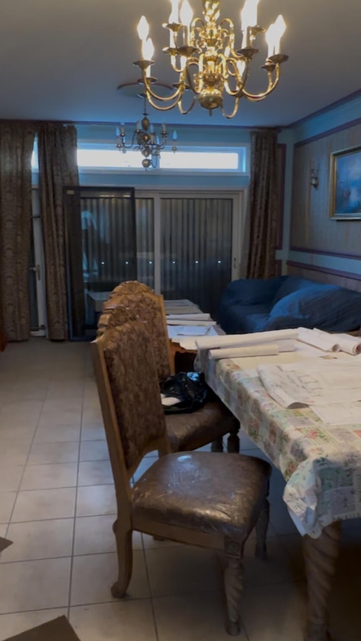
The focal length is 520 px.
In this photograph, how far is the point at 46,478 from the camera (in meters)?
2.84

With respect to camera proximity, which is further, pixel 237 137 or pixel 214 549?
pixel 237 137

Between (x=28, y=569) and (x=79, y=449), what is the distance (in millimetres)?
1131

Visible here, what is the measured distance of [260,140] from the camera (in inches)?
237

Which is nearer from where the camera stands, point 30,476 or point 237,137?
point 30,476

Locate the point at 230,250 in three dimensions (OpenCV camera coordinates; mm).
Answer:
(620, -874, 6539)

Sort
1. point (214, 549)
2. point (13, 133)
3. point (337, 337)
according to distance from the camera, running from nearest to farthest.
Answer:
point (214, 549) < point (337, 337) < point (13, 133)

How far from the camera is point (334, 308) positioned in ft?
14.3

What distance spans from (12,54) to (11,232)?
257cm

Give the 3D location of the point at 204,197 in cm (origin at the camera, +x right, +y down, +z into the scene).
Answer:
(29, -148, 636)

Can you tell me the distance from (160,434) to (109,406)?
1.55 ft

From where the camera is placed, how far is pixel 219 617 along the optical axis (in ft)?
6.04

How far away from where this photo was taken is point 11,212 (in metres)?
5.79

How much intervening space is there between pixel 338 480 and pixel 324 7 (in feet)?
8.19

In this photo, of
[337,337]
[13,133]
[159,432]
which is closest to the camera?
[159,432]

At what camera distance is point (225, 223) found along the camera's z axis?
647cm

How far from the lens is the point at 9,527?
2.38m

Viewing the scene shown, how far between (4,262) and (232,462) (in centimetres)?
457

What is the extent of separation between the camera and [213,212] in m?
6.43

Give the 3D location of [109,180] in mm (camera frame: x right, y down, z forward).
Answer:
(-818, -1619, 6117)

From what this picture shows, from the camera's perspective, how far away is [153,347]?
276 cm

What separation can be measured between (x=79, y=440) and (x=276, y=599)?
1742 mm

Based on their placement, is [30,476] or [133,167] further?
[133,167]
